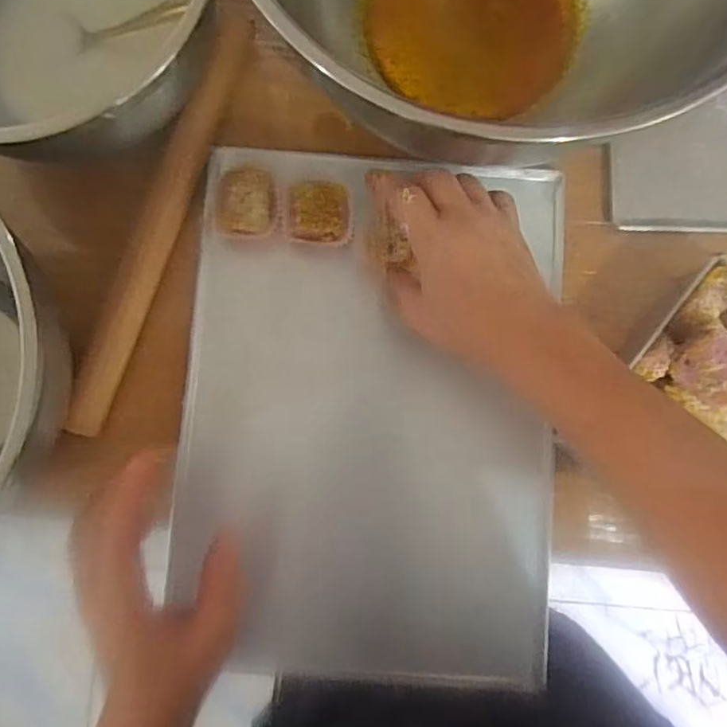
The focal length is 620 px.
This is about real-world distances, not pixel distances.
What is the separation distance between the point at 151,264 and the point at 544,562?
1.105ft

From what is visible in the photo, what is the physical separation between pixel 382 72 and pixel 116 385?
293 mm

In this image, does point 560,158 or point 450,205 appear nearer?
point 450,205

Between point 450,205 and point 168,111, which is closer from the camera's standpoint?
point 450,205

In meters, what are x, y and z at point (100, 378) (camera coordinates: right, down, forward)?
(-0.174, 0.010, 0.409)

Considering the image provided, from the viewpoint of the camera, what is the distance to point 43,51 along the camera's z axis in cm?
43.4

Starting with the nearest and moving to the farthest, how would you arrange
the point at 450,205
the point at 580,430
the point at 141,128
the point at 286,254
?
the point at 580,430 → the point at 450,205 → the point at 141,128 → the point at 286,254

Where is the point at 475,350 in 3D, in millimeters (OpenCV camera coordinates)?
(62, -7, 336)

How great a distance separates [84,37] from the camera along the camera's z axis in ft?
1.445

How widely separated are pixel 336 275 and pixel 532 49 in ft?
0.731

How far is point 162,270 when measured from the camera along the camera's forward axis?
1.403ft

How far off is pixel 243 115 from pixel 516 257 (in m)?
0.229

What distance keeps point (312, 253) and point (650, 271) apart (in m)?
0.242

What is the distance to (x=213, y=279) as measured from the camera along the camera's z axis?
17.07 inches

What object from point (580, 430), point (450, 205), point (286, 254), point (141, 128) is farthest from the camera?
point (286, 254)

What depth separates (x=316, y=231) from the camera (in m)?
0.416

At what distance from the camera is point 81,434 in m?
0.404

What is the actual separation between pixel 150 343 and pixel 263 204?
0.126 meters

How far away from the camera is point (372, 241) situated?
408 mm

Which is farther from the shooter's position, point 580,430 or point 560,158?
point 560,158

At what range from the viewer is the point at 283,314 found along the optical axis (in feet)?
1.467

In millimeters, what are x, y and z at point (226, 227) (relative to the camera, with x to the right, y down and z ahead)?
(-93, -92, 417)

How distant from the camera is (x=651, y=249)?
444mm
